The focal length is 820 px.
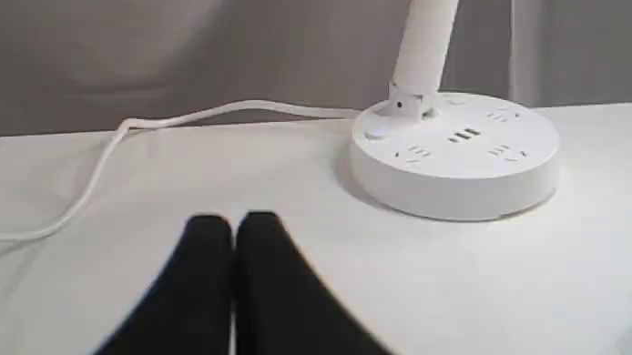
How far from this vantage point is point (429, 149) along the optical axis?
1.936 feet

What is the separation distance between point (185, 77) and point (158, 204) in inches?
37.33

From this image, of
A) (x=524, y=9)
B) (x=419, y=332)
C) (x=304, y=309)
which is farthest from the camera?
(x=524, y=9)

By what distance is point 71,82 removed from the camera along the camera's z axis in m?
1.51

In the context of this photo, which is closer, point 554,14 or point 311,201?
point 311,201

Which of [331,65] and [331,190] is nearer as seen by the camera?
[331,190]

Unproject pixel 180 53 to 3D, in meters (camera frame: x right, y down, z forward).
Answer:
(-0.249, -0.228, 1.491)

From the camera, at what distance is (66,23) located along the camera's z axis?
1.47 metres

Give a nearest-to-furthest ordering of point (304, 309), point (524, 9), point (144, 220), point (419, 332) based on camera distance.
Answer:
1. point (304, 309)
2. point (419, 332)
3. point (144, 220)
4. point (524, 9)

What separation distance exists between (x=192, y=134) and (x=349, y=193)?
16.7cm

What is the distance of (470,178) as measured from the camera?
1.816 ft

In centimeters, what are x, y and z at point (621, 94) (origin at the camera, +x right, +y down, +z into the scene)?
(51.0, -14.4, 144.8)

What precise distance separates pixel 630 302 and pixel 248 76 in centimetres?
109.0

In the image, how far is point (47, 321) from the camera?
47.7 centimetres

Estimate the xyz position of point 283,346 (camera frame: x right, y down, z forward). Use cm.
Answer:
(-0.3, 1.6, 8.2)

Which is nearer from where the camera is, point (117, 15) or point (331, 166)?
point (331, 166)

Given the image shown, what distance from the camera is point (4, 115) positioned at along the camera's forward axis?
1534 millimetres

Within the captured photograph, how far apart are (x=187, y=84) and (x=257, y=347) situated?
1.46 m

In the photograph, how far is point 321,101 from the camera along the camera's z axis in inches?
60.29

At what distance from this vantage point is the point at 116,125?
1542 millimetres

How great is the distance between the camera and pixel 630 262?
1.719ft

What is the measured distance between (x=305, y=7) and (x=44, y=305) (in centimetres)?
105.6

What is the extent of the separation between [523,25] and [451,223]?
2.815 feet
